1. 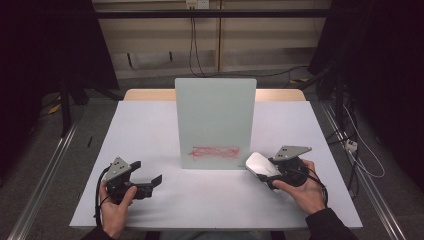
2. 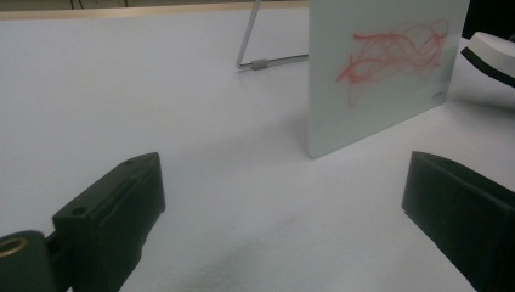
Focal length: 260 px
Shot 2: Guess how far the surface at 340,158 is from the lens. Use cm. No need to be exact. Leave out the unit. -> 21
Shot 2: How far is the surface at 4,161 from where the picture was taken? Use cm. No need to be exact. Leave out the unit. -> 17
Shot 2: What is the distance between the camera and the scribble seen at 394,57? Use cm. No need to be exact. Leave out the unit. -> 22
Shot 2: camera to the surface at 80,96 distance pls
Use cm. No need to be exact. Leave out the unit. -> 22
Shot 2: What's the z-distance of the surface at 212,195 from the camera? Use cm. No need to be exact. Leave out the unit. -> 17
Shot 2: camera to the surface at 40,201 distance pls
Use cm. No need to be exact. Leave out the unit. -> 15
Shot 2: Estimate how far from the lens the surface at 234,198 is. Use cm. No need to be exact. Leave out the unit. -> 17
